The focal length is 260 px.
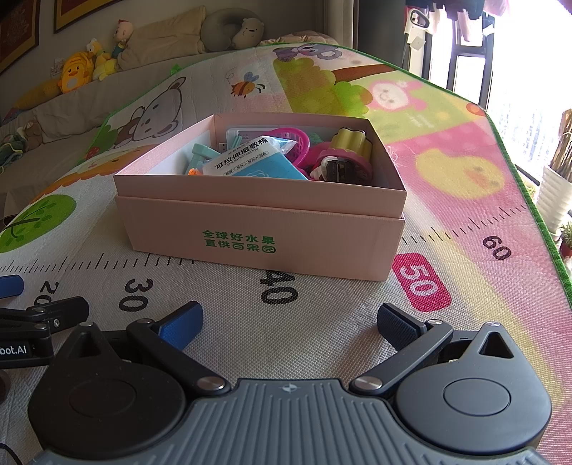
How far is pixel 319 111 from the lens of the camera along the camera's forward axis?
1.446 feet

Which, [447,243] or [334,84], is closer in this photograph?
[447,243]

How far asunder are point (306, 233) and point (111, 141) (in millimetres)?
763

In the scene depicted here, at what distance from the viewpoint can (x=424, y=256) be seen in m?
0.19

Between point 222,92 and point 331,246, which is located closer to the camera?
point 331,246

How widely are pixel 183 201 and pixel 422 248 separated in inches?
7.26

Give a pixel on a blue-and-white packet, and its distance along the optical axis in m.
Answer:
(250, 161), 0.189 m

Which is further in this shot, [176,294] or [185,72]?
[185,72]

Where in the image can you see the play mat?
(465, 229)

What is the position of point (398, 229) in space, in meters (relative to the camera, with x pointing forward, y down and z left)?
(0.141, -0.006, -0.061)

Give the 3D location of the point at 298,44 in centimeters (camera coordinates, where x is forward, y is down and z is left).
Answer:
(53.4, -48.9, -2.1)

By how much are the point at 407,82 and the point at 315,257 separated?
45.9 cm

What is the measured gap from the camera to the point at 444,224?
227 millimetres

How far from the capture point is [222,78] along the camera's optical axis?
52.3cm

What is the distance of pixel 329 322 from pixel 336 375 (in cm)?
3.4

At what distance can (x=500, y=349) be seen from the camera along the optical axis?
0.06 m

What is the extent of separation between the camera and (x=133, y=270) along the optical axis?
0.18 m

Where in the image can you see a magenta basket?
(301, 144)

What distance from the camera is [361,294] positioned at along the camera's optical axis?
0.17m

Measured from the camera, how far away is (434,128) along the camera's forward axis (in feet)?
1.17

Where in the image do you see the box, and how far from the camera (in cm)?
(265,229), 15.7 cm
